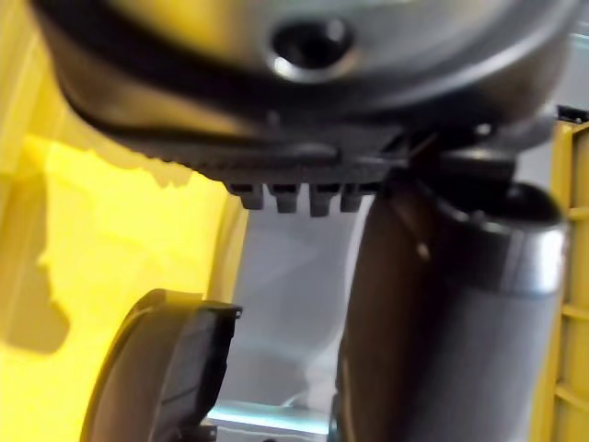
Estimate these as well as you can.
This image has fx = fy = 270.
**Does the surface at (119, 289) fall at a range of less than 43 cm from the camera? (yes/no)**
yes

**Guess how far the surface at (57, 334) is from the lens.**
approximately 13.2 cm

**Tell me how far into the scene the surface at (174, 172) sits, measured from the camera.**
approximately 23.8 cm

**Tell me the distance between the camera and the surface at (355, 169).**
approximately 6.3 cm

**need distance the surface at (57, 334) to the surface at (388, 205)**
approximately 16.4 cm

**What's the range from the camera to the surface at (388, 205)?**
approximately 6.2 cm

